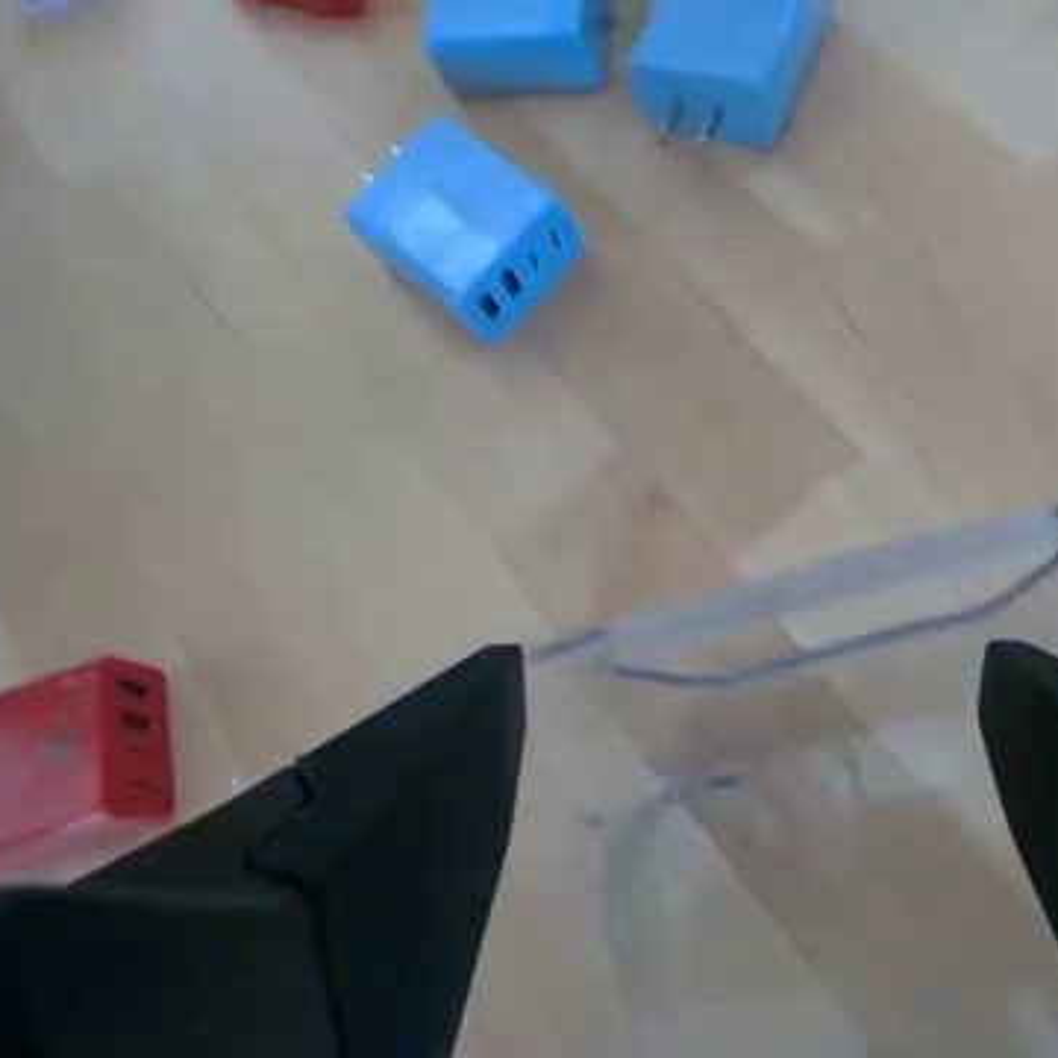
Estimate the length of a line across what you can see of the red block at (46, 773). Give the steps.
Real size ~ 4.7 cm
Endpoints: (18, 689), (73, 853)
Apparent size = sqrt((73 - 18)**2 + (853 - 689)**2) = 173 px
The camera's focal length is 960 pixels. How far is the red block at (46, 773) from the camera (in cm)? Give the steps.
Distance from the camera = focal length * real size / apparent size = 960 * 4.7 / 173 = 26.1 cm
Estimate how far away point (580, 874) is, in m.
0.24
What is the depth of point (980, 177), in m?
0.28
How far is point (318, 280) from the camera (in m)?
0.32
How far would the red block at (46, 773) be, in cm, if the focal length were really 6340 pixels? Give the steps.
Distance from the camera = focal length * real size / apparent size = 6340 * 4.7 / 173 = 172.2 cm
